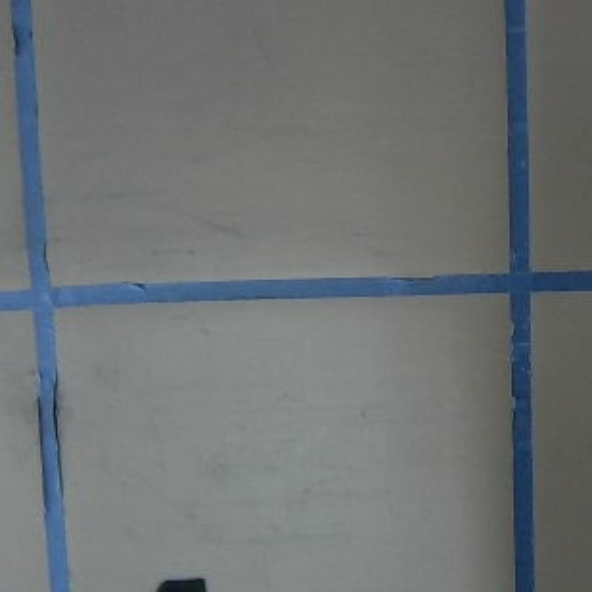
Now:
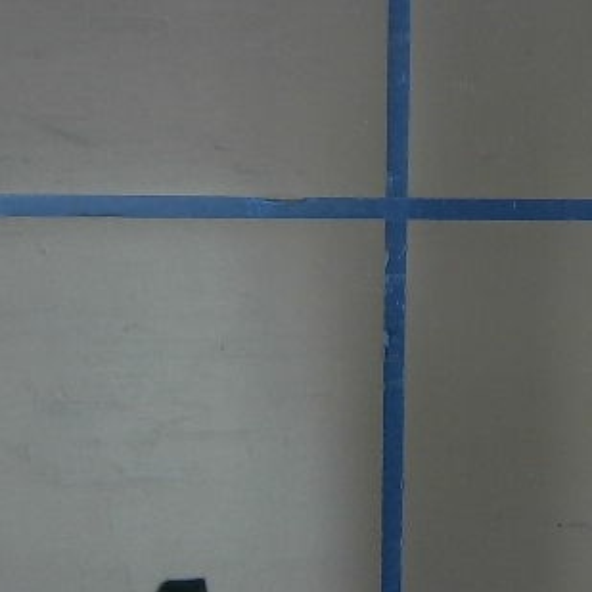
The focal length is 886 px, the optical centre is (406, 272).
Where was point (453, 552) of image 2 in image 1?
out of view
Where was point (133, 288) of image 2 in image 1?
[284, 362]
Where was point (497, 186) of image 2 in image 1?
out of view
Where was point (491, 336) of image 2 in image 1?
out of view
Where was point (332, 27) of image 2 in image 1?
[456, 122]
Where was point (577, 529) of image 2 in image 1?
out of view
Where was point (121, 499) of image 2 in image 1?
[276, 553]
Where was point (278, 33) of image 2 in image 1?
[408, 130]
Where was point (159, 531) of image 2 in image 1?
[311, 583]
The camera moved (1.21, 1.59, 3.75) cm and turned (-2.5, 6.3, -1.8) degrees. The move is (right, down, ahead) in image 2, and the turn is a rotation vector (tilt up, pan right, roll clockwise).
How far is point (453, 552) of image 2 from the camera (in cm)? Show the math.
In image 1: out of view, so can't triangulate
Depth: about 42.7 cm
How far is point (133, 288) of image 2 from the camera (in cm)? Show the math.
In image 1: (284, 362)
Lens distortion: small
Corrected for the turn = (284, 362) rotated by (2.5, -6.3, 1.8) degrees = (181, 319)
Shift in x = 181 - 133 = 48 px
Pixels from centre = 181 - 406 = -225 px
Depth = (focal length * move right - pixels from centre * move ahead) / shift = (886 * 1.21 - (-225) * 3.75) / 48 = (1072.06 - (-843.75)) / 48 = 1915.81 / 48 = 39.9 cm
